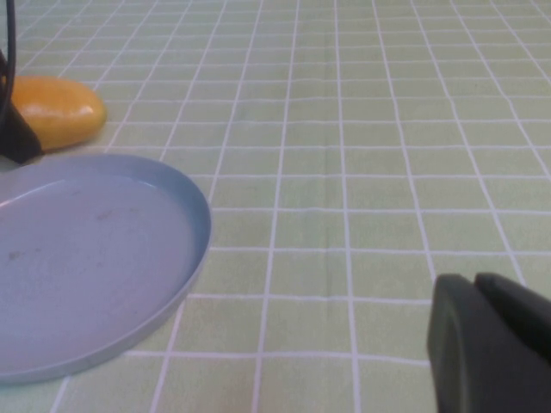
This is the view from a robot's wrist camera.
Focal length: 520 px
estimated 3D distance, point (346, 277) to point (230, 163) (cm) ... 16
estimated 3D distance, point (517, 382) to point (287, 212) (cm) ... 31
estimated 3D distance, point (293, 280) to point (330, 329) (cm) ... 4
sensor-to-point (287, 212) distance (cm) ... 38
